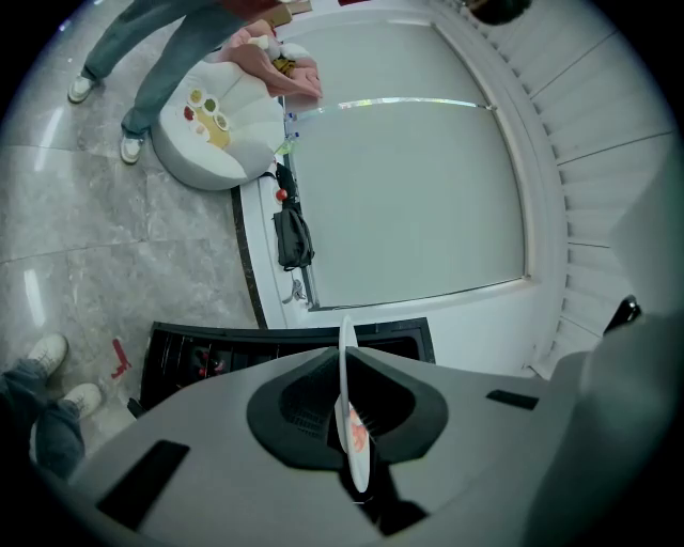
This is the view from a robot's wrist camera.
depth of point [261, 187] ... 102.2cm
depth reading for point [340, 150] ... 112.0cm
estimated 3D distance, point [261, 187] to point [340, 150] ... 68.5cm
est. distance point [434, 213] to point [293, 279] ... 120.5cm
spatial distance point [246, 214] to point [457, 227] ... 164.2cm
